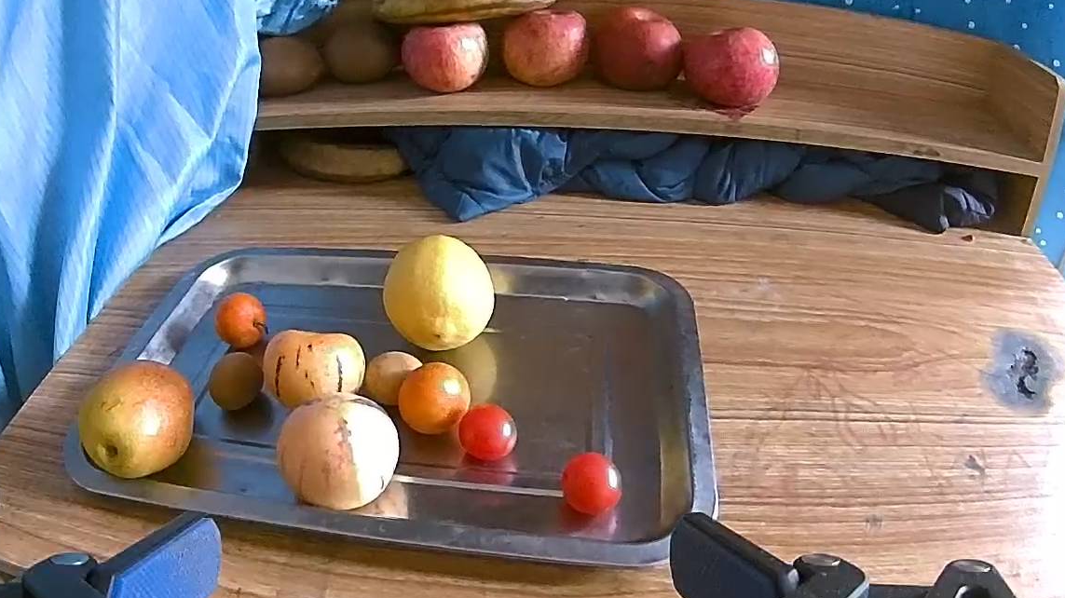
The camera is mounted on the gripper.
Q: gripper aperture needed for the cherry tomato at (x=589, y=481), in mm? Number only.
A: 24
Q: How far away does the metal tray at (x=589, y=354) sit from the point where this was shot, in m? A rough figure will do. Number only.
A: 0.36
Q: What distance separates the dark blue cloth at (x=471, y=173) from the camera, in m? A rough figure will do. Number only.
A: 0.48
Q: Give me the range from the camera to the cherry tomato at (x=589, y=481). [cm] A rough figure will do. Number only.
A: 27
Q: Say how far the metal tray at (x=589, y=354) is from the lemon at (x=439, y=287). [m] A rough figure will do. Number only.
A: 0.09
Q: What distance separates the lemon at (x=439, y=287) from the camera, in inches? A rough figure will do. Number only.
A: 13
